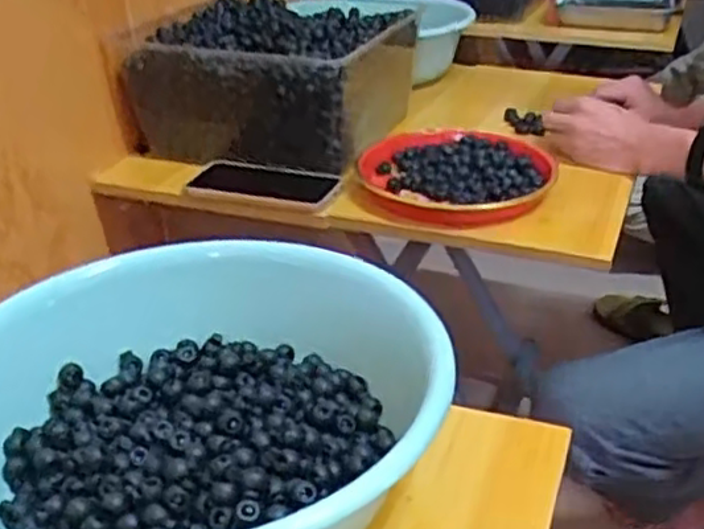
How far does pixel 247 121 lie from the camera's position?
0.961 metres

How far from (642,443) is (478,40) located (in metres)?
0.895

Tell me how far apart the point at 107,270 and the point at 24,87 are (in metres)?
0.356

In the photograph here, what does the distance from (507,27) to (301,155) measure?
0.677 metres

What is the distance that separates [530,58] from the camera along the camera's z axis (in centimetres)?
159.6

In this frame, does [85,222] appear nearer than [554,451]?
No

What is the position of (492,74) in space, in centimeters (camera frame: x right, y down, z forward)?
(20.9, -28.2, 123.1)

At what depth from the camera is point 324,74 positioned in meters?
0.858

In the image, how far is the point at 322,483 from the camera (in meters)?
0.486

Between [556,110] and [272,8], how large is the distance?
37.7 cm

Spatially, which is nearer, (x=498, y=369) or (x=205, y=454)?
(x=205, y=454)

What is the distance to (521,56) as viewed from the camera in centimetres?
157.3

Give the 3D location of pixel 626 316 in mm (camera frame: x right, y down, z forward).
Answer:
(513, 97, 1517)

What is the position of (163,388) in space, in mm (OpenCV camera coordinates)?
(-127, 84, 574)

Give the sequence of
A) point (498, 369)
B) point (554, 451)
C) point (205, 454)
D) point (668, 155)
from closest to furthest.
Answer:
point (205, 454)
point (554, 451)
point (668, 155)
point (498, 369)

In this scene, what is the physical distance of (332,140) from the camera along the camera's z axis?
0.919 meters

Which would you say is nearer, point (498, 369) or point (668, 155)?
point (668, 155)

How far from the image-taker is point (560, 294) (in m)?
1.629

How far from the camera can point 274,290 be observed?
1.994 feet

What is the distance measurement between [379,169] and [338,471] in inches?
20.12

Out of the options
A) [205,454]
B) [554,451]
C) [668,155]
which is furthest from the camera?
[668,155]

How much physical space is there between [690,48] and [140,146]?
47.81 inches

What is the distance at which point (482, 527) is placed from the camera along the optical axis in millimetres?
491
